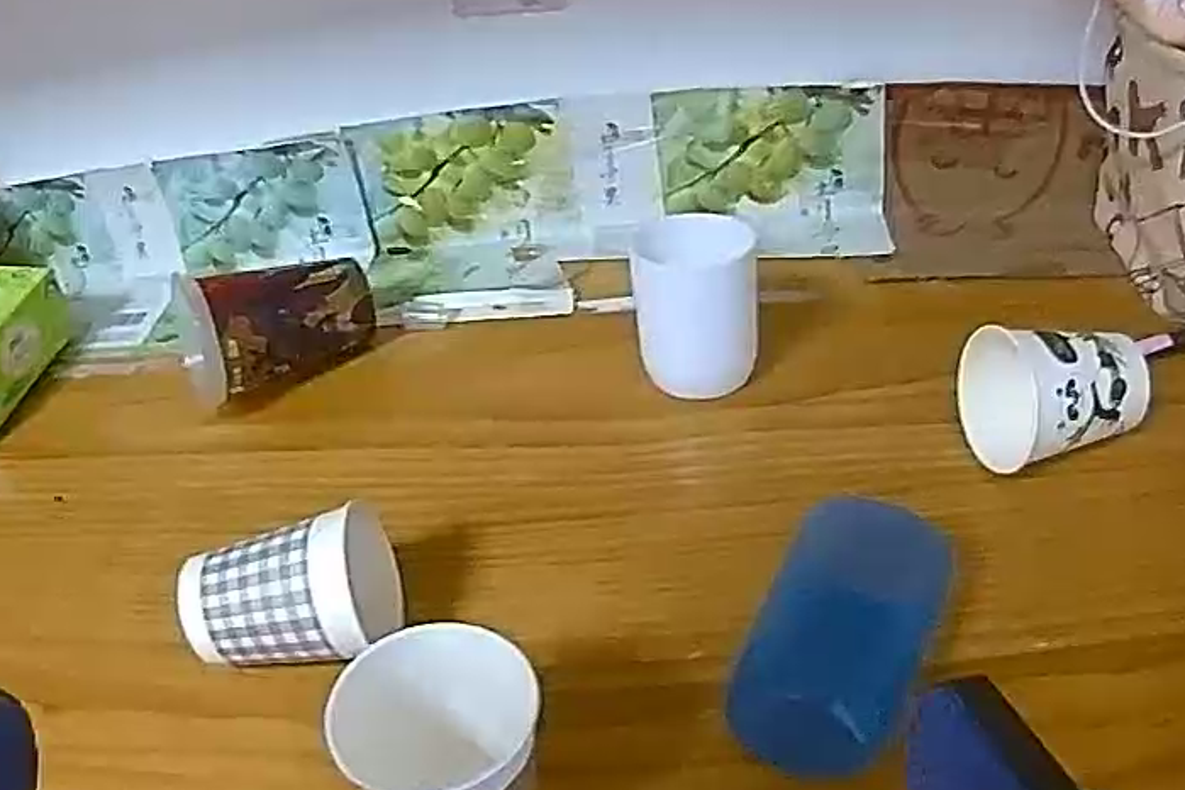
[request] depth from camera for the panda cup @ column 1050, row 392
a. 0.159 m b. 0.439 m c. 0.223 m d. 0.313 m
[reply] b
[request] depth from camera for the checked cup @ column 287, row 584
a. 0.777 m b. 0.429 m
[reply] b
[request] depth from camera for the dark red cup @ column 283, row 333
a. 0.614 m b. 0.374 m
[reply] a
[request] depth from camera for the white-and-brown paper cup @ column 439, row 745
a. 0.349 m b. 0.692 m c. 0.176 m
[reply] a
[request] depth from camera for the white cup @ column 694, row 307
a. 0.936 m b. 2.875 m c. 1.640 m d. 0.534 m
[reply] d
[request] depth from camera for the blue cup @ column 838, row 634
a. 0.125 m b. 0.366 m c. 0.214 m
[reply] b
